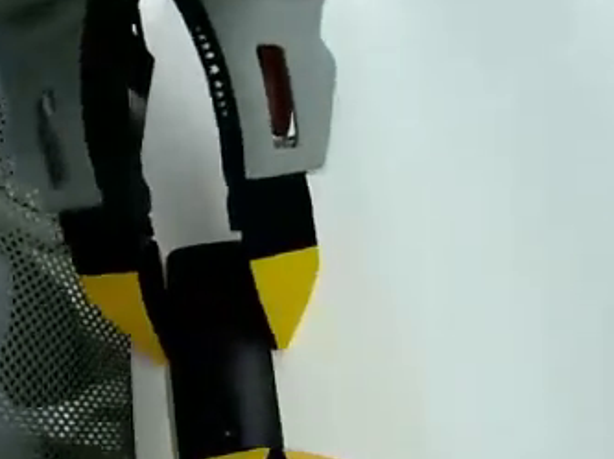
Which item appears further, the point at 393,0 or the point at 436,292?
the point at 393,0

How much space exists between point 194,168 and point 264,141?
0.334 feet

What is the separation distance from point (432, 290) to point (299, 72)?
0.352 feet

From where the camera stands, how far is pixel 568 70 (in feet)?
0.773

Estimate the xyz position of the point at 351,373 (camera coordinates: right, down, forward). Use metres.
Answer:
(0.018, 0.055, 0.143)

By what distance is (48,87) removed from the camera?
0.081 metres

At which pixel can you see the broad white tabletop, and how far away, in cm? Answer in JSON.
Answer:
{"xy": [555, 257], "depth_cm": 16.4}

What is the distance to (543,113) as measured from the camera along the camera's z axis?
21.0 cm

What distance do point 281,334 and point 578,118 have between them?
238mm

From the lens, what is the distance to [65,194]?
9.8cm

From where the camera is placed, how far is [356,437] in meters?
0.132

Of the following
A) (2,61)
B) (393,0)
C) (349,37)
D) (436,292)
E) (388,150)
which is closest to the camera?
(2,61)

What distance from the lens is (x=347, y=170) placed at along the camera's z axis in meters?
0.188

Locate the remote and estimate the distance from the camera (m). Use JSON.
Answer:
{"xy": [224, 376], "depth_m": 0.130}

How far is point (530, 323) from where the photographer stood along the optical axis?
150 millimetres

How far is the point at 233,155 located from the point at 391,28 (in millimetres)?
208

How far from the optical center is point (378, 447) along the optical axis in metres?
0.129

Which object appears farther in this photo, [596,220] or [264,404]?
[596,220]

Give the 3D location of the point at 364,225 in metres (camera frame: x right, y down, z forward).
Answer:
(0.026, -0.002, 0.173)
